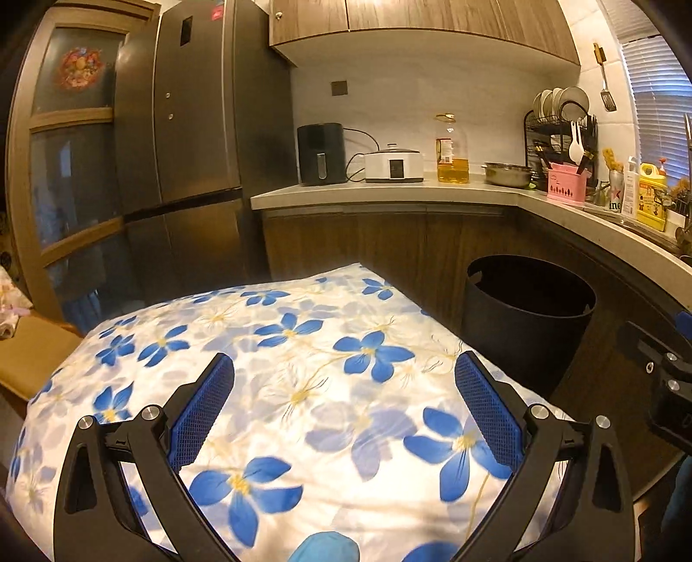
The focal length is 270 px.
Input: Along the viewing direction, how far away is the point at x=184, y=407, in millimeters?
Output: 71 mm
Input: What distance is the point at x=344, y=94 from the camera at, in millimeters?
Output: 1188 mm
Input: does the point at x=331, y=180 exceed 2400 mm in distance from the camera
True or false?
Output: false
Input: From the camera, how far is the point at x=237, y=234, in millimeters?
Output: 883 mm
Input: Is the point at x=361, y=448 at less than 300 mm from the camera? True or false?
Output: true
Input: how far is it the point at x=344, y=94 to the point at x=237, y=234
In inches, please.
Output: 38.6 in
